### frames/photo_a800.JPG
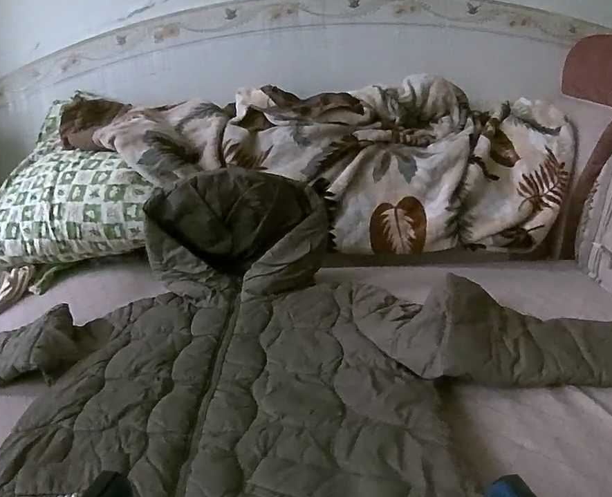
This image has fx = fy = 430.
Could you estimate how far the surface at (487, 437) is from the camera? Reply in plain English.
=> Maybe 39.7 centimeters.
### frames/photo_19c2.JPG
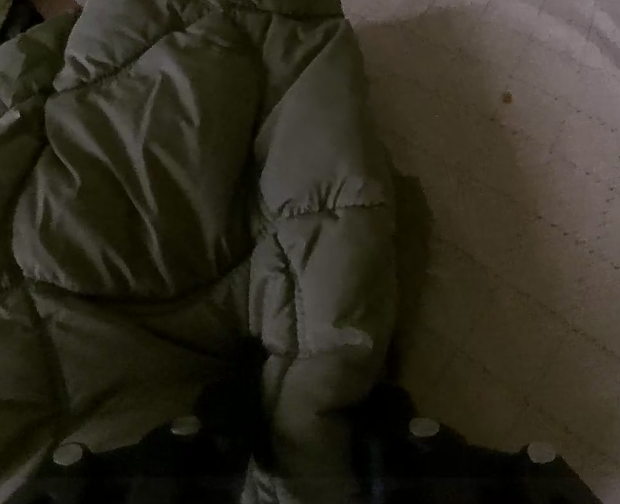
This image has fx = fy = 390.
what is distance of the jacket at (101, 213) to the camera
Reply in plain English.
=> 10.5 centimeters, roughly.
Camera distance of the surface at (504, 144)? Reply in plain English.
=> Approximately 17.1 centimeters.
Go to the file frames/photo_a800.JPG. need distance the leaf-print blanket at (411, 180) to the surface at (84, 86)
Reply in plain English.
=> About 89.6 centimeters apart.
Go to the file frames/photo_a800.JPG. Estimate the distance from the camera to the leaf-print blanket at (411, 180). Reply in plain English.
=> About 81.0 centimeters from the camera.
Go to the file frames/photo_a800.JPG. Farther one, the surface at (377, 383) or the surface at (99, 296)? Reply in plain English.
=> the surface at (99, 296)
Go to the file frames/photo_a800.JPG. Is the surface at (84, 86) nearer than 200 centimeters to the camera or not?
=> yes
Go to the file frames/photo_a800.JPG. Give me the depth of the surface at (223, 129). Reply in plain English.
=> Maybe 88.9 centimeters.
